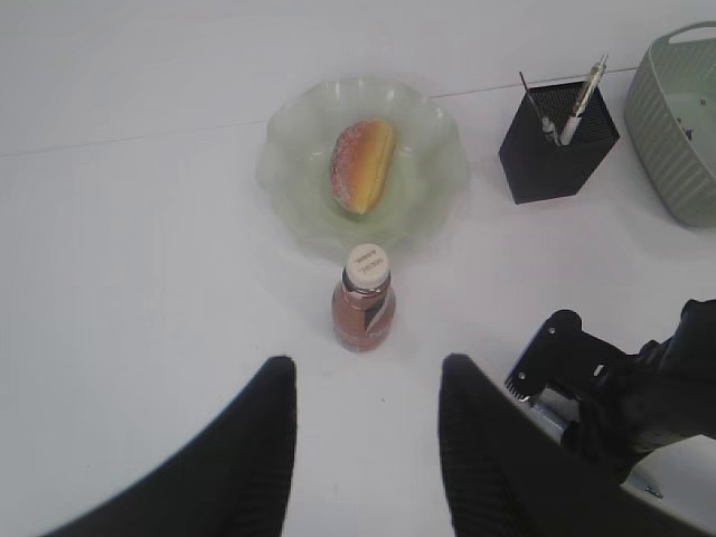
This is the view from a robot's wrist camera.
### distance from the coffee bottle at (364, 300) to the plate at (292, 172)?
~22.3 centimeters

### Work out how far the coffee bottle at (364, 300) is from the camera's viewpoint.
~42.5 centimeters

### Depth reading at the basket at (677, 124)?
~55.3 centimeters

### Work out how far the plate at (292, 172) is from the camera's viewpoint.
~59.6 centimeters

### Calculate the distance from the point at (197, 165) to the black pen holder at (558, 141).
~38.6 centimeters

